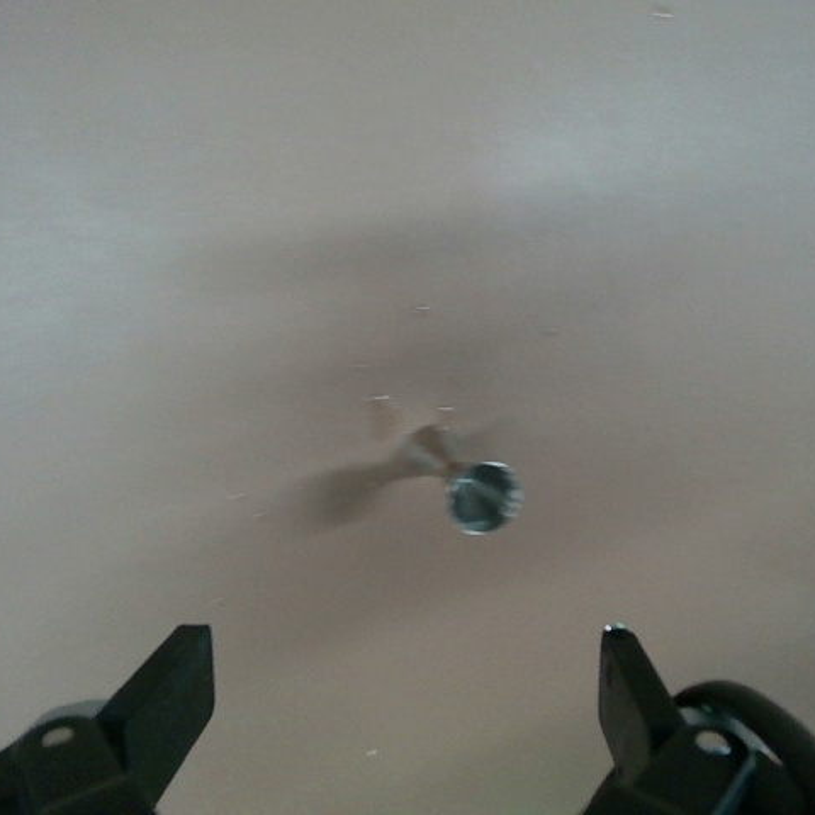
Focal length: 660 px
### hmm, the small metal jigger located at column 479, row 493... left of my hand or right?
right

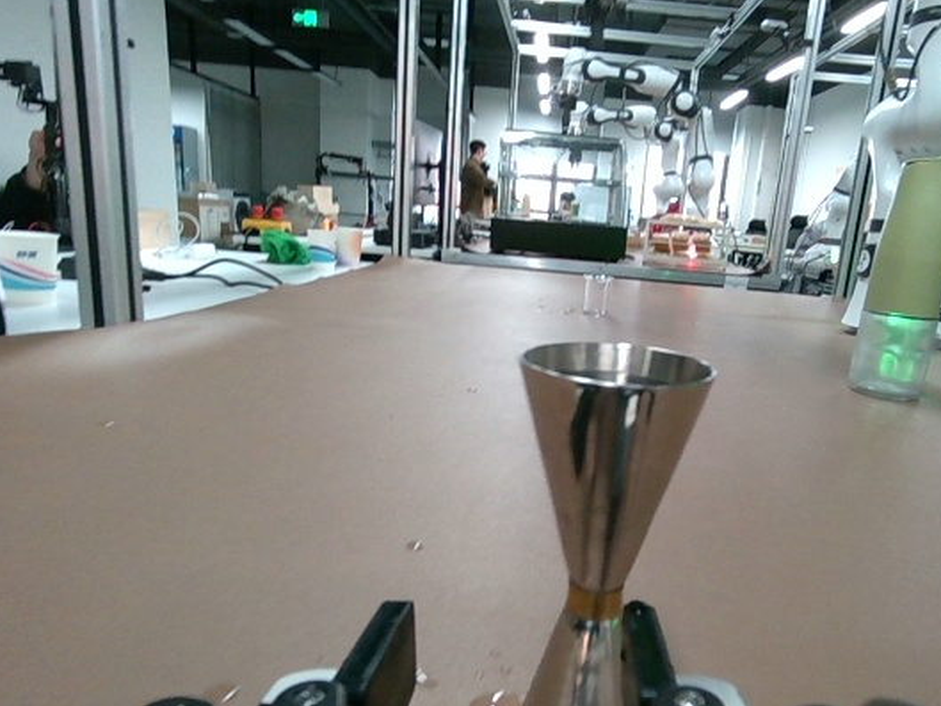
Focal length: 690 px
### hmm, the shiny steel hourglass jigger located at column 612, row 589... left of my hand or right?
right

